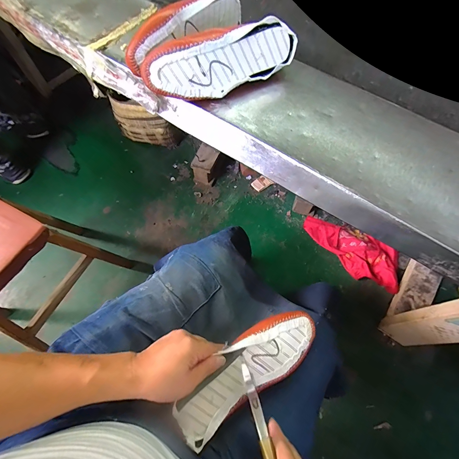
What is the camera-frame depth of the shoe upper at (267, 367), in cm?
38.5
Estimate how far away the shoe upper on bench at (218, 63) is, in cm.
45.7
